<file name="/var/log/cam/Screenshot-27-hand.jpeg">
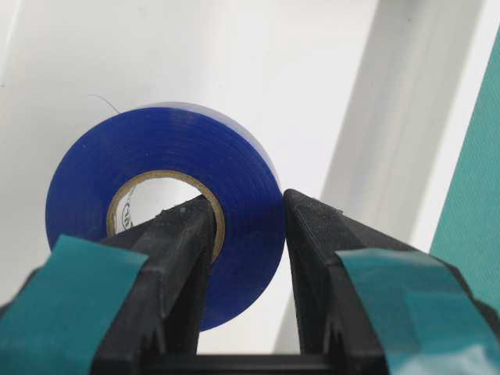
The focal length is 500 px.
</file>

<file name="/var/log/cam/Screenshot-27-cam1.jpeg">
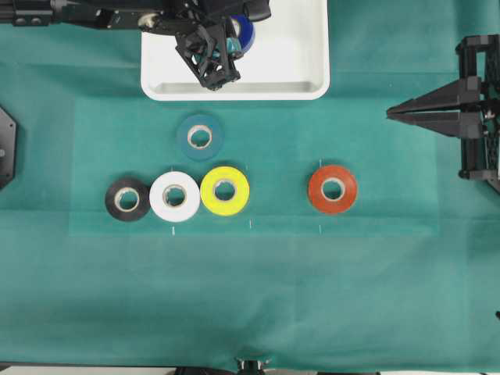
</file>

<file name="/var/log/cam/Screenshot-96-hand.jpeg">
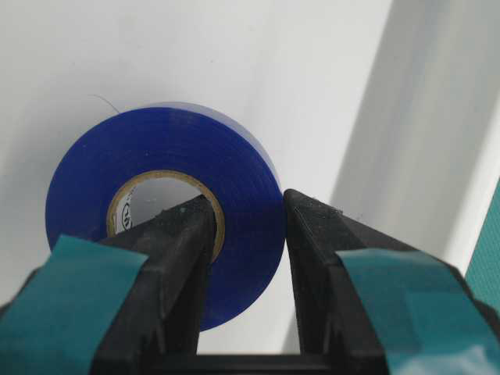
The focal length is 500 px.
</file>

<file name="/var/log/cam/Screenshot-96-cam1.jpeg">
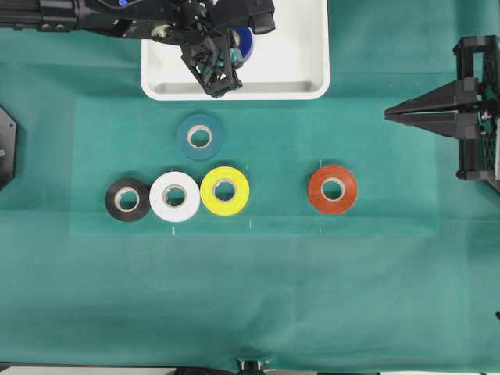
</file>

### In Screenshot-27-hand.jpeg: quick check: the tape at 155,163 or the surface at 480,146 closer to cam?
the tape at 155,163

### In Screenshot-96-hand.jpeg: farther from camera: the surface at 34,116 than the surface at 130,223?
yes

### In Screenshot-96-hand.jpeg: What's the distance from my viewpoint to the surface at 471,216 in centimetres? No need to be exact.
around 15 cm

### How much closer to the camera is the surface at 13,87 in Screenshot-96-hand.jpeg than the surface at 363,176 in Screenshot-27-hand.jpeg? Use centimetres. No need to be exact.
3 cm

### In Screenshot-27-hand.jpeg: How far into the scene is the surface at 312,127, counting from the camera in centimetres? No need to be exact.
around 22 cm

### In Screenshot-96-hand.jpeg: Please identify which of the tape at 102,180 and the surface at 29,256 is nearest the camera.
the surface at 29,256

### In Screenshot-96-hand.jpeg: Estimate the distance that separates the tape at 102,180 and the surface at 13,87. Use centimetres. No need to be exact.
around 9 cm

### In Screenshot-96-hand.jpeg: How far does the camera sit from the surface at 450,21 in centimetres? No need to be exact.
around 18 cm

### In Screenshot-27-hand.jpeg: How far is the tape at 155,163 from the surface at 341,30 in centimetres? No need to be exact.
around 13 cm

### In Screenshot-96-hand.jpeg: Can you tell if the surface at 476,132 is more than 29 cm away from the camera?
no

